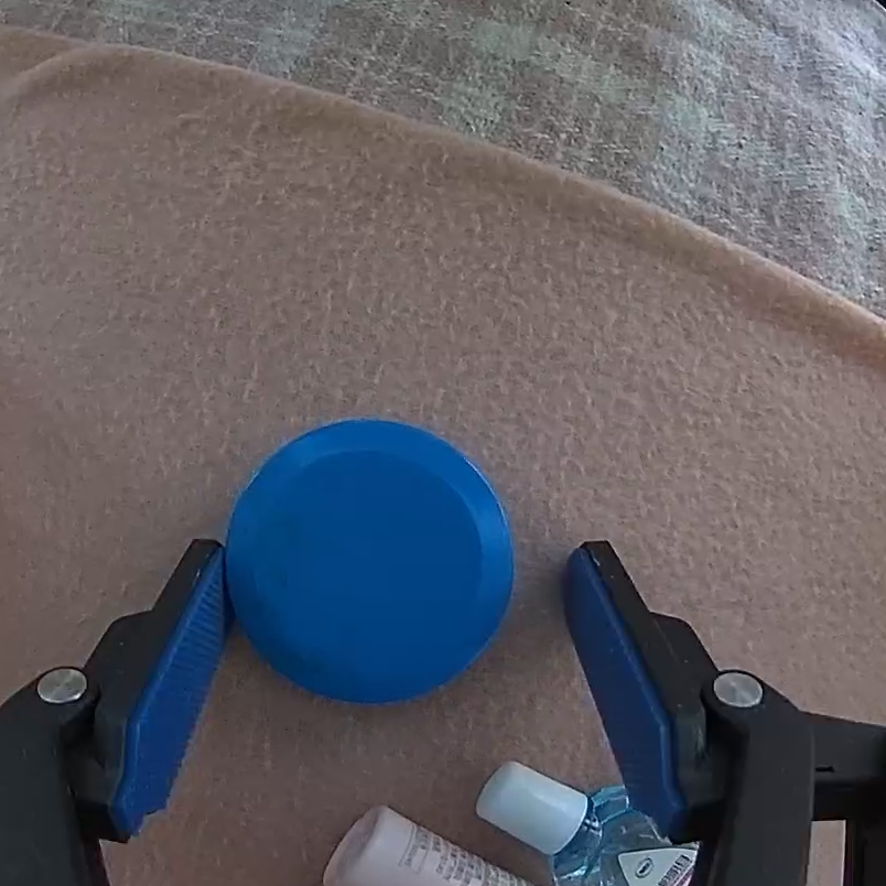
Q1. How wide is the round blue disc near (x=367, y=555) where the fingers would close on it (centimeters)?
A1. 4.8 cm

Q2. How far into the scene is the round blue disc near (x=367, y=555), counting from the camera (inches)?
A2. 4.3 in

